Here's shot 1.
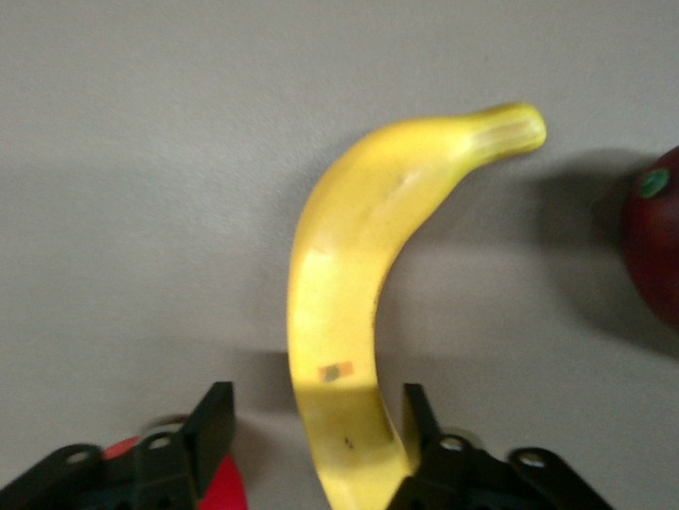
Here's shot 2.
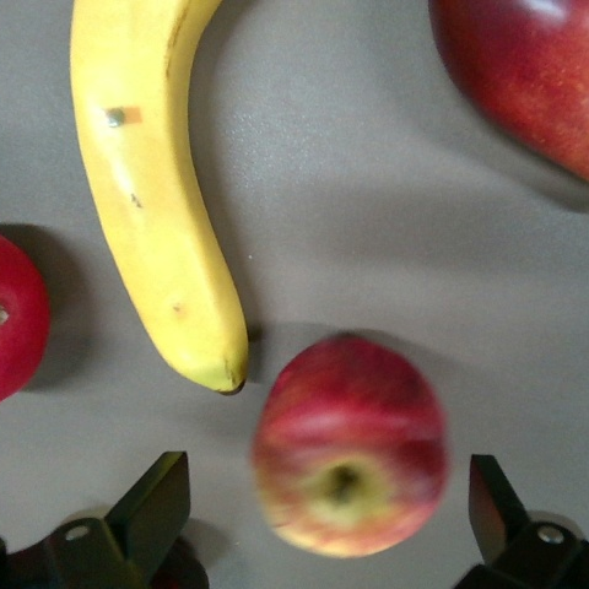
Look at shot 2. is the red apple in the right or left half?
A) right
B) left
B
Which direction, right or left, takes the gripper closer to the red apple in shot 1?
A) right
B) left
A
